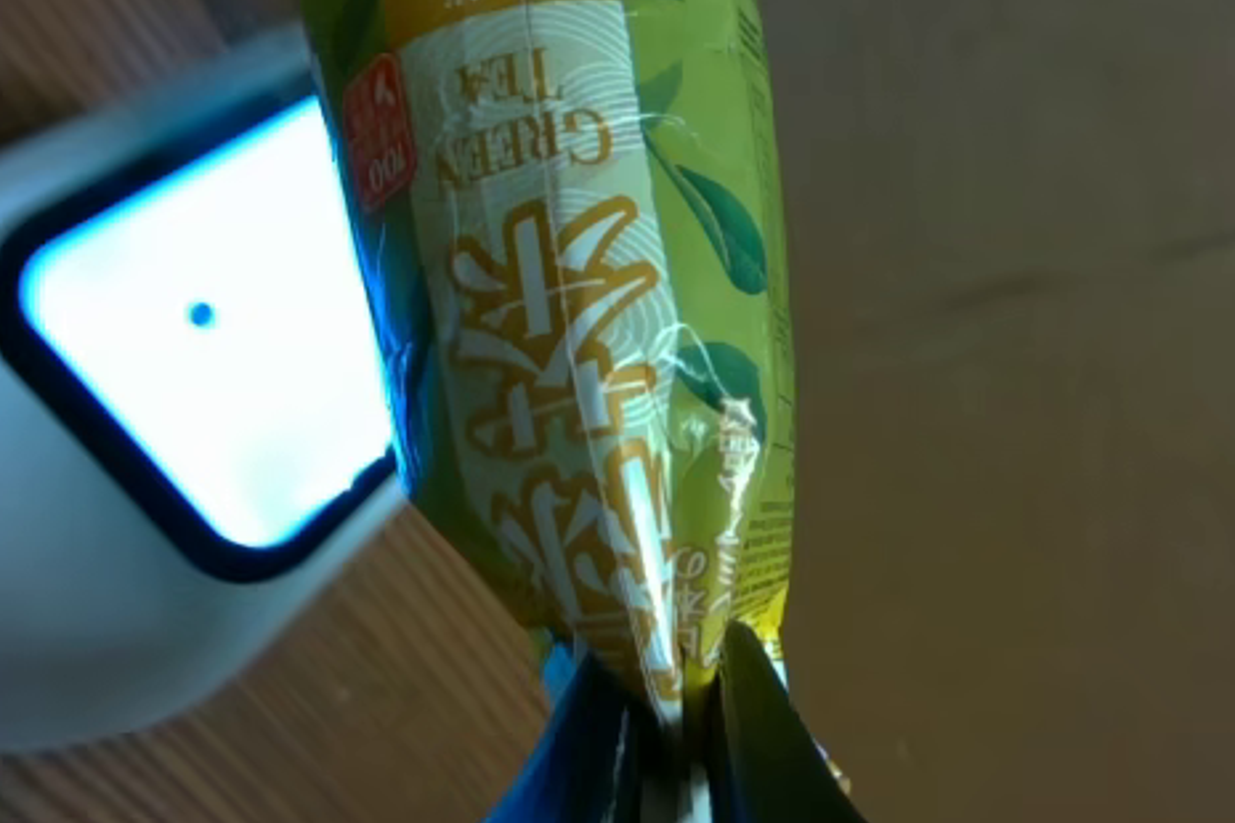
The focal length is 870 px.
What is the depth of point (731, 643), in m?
0.09
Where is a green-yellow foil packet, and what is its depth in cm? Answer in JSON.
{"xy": [537, 41], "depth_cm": 8.7}
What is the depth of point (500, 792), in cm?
28.6
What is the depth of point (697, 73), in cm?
9.4
